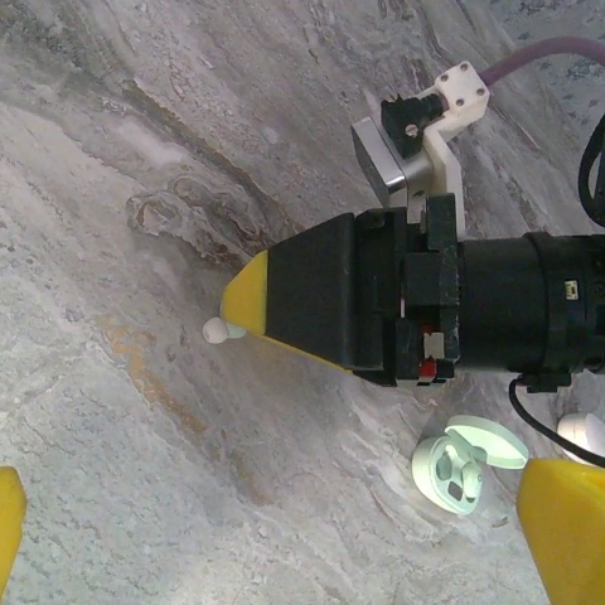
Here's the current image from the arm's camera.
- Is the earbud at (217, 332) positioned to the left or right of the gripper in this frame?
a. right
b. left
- b.
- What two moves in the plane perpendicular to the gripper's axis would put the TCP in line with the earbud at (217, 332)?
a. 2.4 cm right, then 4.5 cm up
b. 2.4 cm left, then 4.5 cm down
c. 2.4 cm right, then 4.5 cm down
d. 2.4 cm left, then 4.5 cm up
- b.
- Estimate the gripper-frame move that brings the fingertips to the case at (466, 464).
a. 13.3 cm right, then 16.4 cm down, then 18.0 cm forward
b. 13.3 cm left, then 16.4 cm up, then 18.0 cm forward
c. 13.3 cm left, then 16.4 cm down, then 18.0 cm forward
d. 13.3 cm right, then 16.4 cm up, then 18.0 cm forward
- a.
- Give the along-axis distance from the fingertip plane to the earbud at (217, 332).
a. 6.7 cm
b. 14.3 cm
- b.
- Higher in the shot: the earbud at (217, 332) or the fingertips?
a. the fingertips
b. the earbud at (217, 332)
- b.
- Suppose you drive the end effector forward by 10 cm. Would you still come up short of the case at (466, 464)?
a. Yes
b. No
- a.
